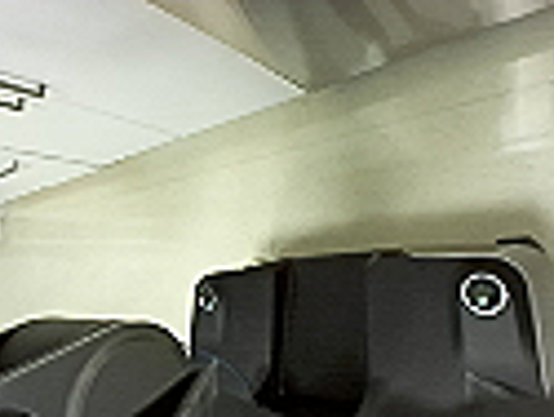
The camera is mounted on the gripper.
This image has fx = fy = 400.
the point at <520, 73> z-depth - 31.3 in
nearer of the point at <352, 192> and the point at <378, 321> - the point at <378, 321>
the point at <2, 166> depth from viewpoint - 59.0 in
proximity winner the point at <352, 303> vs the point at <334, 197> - the point at <352, 303>
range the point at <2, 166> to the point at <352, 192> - 52.3 in
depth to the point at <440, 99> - 34.5 in
